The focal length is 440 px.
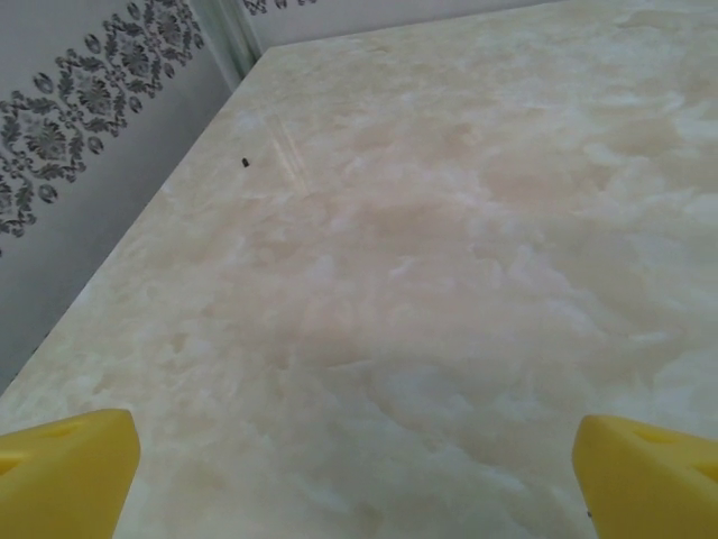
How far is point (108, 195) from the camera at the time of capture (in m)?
0.373

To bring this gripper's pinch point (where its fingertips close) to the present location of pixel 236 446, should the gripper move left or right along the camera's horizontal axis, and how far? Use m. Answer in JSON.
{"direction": "left", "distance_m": 0.055}

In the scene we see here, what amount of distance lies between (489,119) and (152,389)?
27.4 cm

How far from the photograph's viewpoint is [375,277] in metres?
0.246

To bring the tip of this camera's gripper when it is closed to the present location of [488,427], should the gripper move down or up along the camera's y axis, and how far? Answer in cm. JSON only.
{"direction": "down", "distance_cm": 2.9}

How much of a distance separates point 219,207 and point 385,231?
13.9 centimetres

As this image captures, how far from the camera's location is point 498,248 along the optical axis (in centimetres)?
23.4

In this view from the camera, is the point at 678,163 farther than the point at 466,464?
Yes

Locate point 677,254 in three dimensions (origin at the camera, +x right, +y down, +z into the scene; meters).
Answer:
(0.151, -0.009, 0.203)

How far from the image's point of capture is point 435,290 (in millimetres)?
229

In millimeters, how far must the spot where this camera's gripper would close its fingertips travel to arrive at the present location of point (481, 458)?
102

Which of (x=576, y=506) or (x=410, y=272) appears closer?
(x=576, y=506)

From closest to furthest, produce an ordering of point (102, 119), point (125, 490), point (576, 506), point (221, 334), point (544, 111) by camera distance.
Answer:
point (125, 490) < point (576, 506) < point (221, 334) < point (544, 111) < point (102, 119)

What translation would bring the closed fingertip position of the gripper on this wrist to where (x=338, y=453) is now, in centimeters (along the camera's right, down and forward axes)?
(-0.7, 4.4, 9.7)

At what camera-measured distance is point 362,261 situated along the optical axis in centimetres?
25.7

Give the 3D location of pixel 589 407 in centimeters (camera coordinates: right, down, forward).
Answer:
(9.4, 5.3, 17.4)

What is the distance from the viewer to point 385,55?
1.331ft

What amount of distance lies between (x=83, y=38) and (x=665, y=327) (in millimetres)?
446

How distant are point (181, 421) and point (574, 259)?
214mm

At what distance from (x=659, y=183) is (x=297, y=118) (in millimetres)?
271

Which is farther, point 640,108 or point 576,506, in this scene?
point 640,108

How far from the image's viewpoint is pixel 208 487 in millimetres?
198

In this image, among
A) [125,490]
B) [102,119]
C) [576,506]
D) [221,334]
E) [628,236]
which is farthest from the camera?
[102,119]

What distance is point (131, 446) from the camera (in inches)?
3.68

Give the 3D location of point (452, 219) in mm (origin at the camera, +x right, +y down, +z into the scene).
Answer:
(58, -31, 256)

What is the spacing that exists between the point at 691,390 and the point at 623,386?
23 millimetres

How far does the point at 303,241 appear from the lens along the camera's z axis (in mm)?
281
